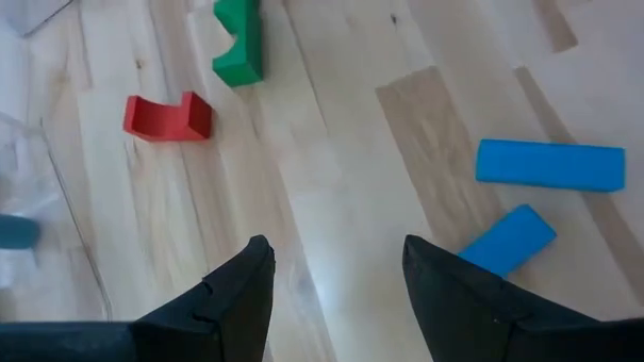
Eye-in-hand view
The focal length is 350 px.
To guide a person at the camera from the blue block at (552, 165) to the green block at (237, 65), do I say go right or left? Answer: left
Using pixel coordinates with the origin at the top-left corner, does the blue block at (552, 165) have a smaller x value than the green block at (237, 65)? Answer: no
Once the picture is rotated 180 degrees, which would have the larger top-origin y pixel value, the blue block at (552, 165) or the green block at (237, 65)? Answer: the green block
